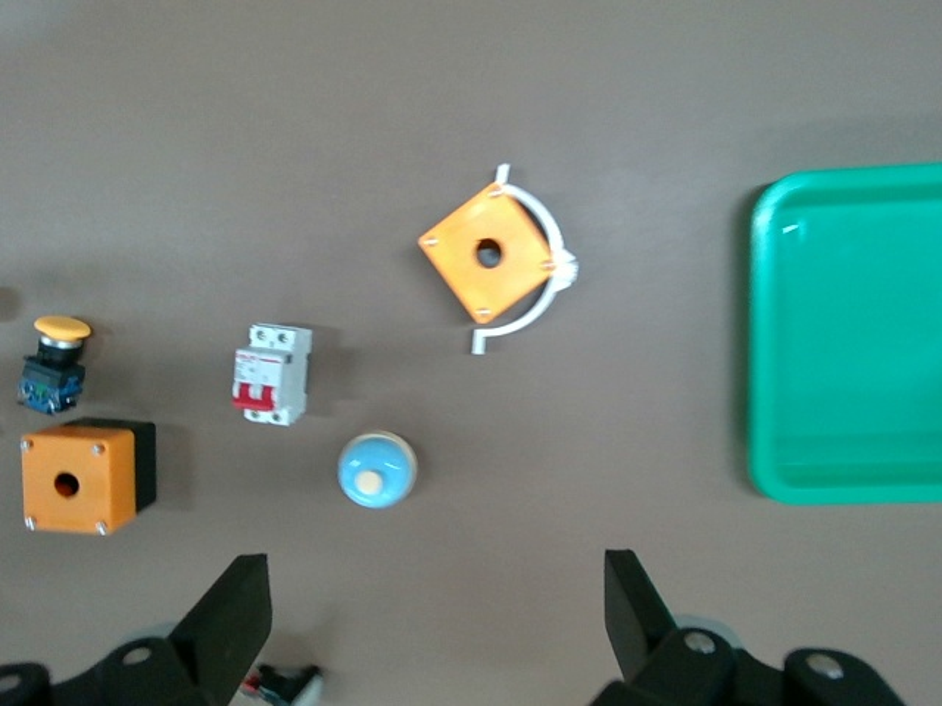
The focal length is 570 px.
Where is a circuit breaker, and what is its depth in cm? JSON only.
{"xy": [270, 381], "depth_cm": 42.7}
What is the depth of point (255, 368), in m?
0.427
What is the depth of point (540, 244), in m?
0.406
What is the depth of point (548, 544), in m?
0.502
